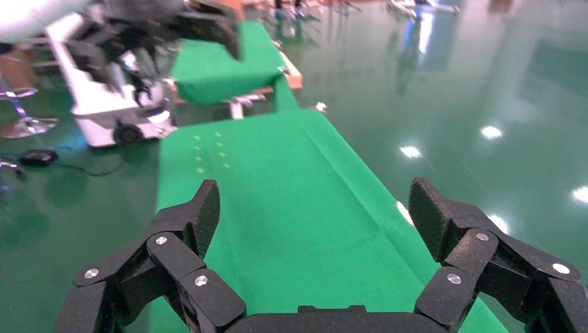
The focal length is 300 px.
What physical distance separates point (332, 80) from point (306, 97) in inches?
15.07

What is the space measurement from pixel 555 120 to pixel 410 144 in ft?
3.381

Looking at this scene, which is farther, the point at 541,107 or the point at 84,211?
the point at 541,107

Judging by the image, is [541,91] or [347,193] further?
[541,91]

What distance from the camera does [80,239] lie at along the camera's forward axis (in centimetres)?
133.5

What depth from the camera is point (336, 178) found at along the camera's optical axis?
31.60 inches

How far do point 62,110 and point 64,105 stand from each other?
99mm

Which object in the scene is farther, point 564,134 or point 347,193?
point 564,134

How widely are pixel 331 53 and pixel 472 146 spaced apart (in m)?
1.878

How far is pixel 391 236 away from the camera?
25.52 inches

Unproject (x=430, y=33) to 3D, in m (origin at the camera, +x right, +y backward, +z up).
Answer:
(1.579, -3.514, 1.595)

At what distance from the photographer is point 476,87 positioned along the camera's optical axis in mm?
2443

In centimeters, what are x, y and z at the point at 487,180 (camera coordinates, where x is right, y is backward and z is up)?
(103.1, -162.0, -5.5)

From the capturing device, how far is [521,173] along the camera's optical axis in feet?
5.360

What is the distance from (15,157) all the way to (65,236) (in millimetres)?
923

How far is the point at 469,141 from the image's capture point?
1.891 m

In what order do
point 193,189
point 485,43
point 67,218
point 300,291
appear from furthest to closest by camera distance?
point 485,43
point 67,218
point 193,189
point 300,291

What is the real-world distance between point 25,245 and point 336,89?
2217 millimetres

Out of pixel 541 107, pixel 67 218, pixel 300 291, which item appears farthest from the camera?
pixel 541 107

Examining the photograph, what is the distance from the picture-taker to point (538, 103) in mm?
2169

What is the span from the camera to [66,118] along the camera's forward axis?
2203 millimetres

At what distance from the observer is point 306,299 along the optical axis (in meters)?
0.552

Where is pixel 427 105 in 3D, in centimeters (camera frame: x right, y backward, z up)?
(99.2, -227.4, 48.9)
